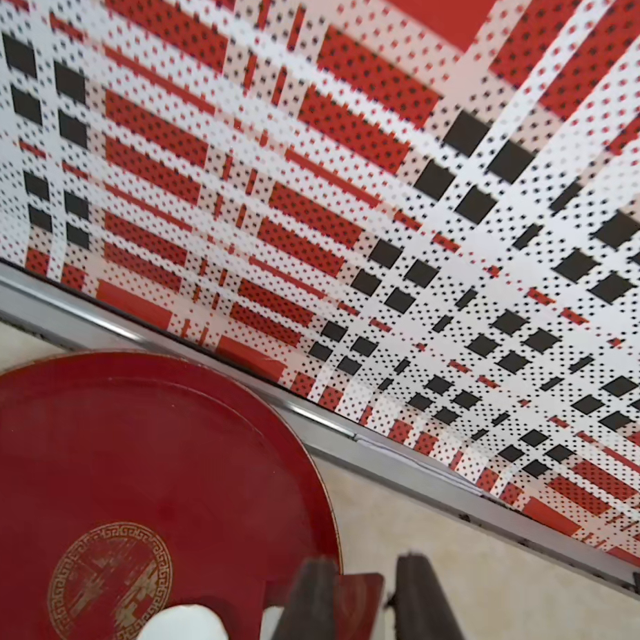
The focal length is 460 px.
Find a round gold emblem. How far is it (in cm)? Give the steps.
Location: (109, 589)
Edges: (67, 549), (147, 619)
Apparent size = sqrt((147 - 67)^2 + (619 - 549)^2) = 106 px
Physical size: about 6.6 cm
Distance from the camera = focal length * physical size / apparent size = 460 * 6.6 / 106 = 28.6 cm
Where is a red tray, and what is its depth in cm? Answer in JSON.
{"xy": [104, 488], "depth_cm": 32.5}
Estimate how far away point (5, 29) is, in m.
0.275
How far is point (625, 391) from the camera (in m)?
0.381
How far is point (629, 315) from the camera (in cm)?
33.0
